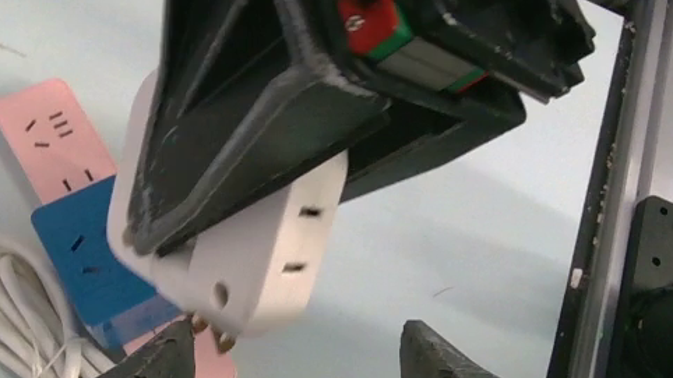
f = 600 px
1. If the robot pushed the white power strip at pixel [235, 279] sideways toward the blue cube socket, would it push to the right or left, as seen by the camera?
Left.
2. Swinging the camera right or left: which one points it more at the blue cube socket?
Left.
3. To make the blue cube socket as far from the camera as the white power strip, which way would the blue cube socket need to move, toward the camera or away from the camera?
Toward the camera.
4. Is the white power strip lost if only the left half of the frame is kept?
No.
5. Does the blue cube socket fall short of being as far from the camera as the white power strip?
No.
